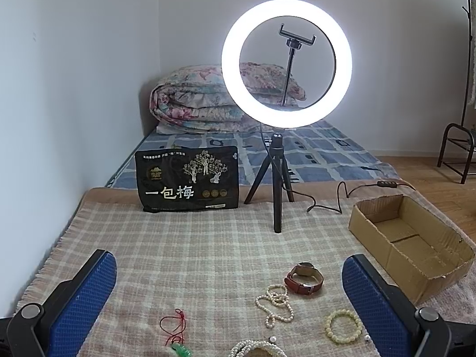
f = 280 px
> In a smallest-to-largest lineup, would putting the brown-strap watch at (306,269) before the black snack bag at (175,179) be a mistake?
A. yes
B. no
B.
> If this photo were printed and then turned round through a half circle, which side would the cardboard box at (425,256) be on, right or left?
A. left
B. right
A.
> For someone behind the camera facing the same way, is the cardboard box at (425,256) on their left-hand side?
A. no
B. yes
A.
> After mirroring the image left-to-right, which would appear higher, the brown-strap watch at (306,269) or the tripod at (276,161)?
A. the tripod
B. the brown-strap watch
A.
